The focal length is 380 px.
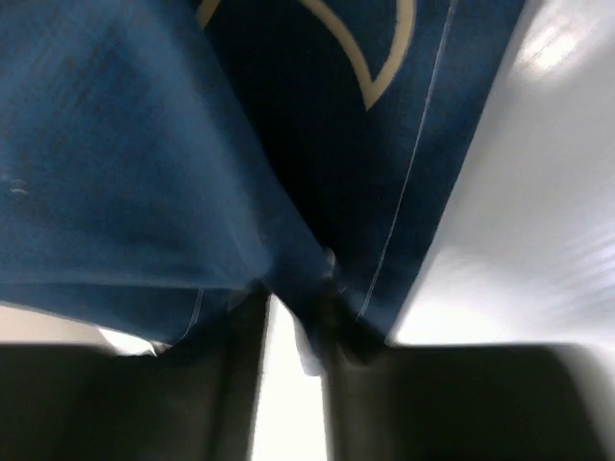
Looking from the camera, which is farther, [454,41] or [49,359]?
[454,41]

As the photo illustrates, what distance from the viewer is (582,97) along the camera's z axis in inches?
4.20

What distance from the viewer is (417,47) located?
0.122 m

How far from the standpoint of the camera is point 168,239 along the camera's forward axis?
0.153 meters

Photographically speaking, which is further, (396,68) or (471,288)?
(471,288)

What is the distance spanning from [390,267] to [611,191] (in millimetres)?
79

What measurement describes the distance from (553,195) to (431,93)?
52mm

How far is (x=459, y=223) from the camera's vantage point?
142 mm

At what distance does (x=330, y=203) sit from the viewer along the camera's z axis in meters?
0.155

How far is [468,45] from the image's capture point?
4.57 inches

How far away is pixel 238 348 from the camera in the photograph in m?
0.085

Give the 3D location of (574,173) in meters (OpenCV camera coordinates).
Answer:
(0.083, -0.019, 0.116)

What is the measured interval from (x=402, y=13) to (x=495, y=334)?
12.7 centimetres

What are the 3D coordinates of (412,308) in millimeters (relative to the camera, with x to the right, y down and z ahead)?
(48, 34, 172)

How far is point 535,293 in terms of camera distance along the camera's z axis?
0.446 feet

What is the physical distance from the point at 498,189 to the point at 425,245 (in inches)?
1.39

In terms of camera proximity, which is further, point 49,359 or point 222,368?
point 222,368
